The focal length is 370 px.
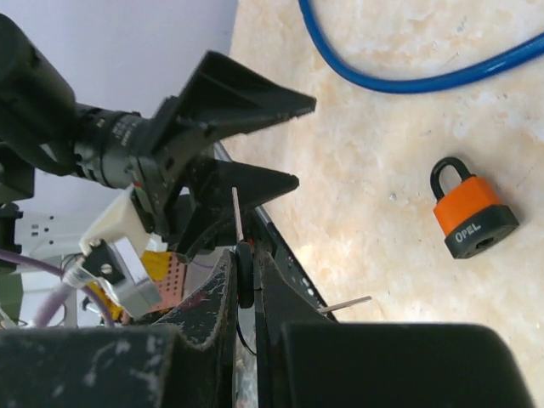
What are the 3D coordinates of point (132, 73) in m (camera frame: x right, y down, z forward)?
(-0.274, -0.255, 0.708)

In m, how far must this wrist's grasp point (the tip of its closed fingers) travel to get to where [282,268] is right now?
0.391

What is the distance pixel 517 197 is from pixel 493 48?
4.06 inches

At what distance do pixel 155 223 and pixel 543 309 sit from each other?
25.7 cm

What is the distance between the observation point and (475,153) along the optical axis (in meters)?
0.268

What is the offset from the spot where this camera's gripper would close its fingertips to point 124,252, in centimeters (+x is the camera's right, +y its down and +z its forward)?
(-7.8, 0.7, 6.4)

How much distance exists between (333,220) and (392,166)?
106mm

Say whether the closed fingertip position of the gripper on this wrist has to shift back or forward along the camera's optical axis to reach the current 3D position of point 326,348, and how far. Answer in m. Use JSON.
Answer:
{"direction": "back", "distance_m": 0.116}

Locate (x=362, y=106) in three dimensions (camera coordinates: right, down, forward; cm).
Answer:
(9.1, -9.9, 37.6)

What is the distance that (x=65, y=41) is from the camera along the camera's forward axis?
0.637 meters

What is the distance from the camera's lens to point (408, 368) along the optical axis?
0.032 metres

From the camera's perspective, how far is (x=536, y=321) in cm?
23.3

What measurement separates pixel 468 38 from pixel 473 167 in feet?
0.307

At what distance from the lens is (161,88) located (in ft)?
2.441

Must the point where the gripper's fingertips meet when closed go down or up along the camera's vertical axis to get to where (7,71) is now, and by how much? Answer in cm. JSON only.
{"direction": "up", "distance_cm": 9.1}

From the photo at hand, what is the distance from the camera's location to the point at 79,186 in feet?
2.567

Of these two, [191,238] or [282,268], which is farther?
[282,268]

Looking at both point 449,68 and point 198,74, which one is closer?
point 198,74

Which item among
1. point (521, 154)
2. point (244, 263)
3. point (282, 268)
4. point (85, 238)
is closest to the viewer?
point (244, 263)

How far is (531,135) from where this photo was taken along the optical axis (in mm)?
234

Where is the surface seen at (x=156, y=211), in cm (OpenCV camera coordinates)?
(-7.5, 0.5, 23.8)

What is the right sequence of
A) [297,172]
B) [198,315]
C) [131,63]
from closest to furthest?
1. [198,315]
2. [297,172]
3. [131,63]

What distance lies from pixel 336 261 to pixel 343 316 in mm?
61

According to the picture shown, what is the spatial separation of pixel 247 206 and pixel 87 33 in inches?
21.50

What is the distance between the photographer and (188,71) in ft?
2.447

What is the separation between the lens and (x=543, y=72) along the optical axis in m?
0.227

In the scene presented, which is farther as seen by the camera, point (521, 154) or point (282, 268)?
point (282, 268)
